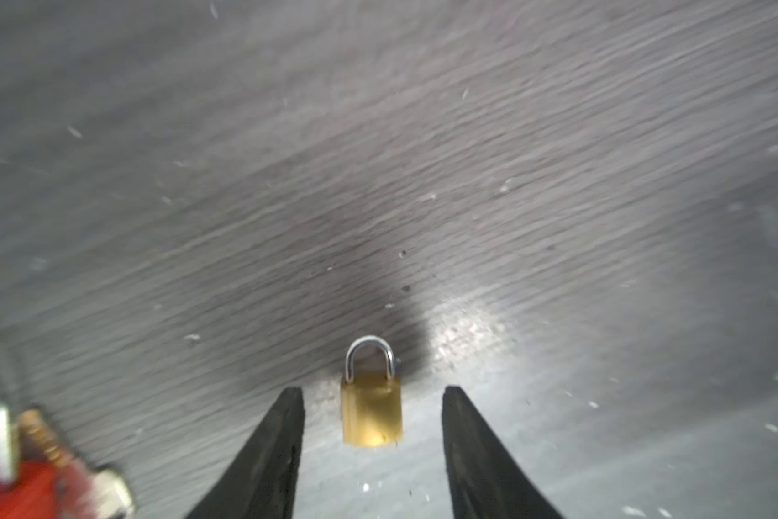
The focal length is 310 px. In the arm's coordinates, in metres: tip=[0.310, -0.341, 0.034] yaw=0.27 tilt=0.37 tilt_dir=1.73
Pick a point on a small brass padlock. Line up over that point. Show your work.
Small brass padlock: pixel (369, 390)
Going straight down, the gripper lands at: (366, 397)
Gap right in the picture ≈ 0.001 m
Gap up in the picture ≈ 0.002 m
Picture right, in the arm's axes = (cos(yaw), sin(yaw)) = (cos(0.27), sin(0.27)) = (0.964, 0.267)
Picture up, in the arm's axes = (-sin(yaw), cos(yaw)) = (-0.267, 0.964)
Move = gap right × picture right + gap up × picture up = 0.001 × (0.964, 0.267) + 0.002 × (-0.267, 0.964) = (0.000, 0.002) m
Goal = tip + move = (0.310, -0.341) + (0.000, 0.002) = (0.310, -0.339) m
Distance to move = √(0.000² + 0.002²) = 0.002 m
Lined up before the move (within 0.02 m)? 0.002 < 0.02, so yes
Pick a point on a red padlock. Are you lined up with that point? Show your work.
Red padlock: pixel (16, 497)
Going straight down, the gripper lands at: (366, 397)
Gap right in the picture ≈ -0.113 m
Gap up in the picture ≈ -0.030 m
Picture right, in the arm's axes = (cos(yaw), sin(yaw)) = (cos(0.27), sin(0.27)) = (0.964, 0.267)
Picture up, in the arm's axes = (-sin(yaw), cos(yaw)) = (-0.267, 0.964)
Move = gap right × picture right + gap up × picture up = -0.113 × (0.964, 0.267) + (-0.030) × (-0.267, 0.964) = (-0.101, -0.059) m
Goal = tip + move = (0.310, -0.341) + (-0.101, -0.059) = (0.209, -0.400) m
Distance to move = √((-0.101)² + (-0.059)²) = 0.117 m
Lined up (within 0.02 m)? 0.117 ≥ 0.02, so no
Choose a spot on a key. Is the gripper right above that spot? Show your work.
Key: pixel (95, 497)
Going straight down, the gripper lands at: (366, 397)
Gap right in the picture ≈ -0.100 m
Gap up in the picture ≈ -0.041 m
Picture right, in the arm's axes = (cos(yaw), sin(yaw)) = (cos(0.27), sin(0.27)) = (0.964, 0.267)
Picture up, in the arm's axes = (-sin(yaw), cos(yaw)) = (-0.267, 0.964)
Move = gap right × picture right + gap up × picture up = -0.100 × (0.964, 0.267) + (-0.041) × (-0.267, 0.964) = (-0.085, -0.066) m
Goal = tip + move = (0.310, -0.341) + (-0.085, -0.066) = (0.225, -0.407) m
Distance to move = √((-0.085)² + (-0.066)²) = 0.108 m
Lined up (within 0.02 m)? 0.108 ≥ 0.02, so no
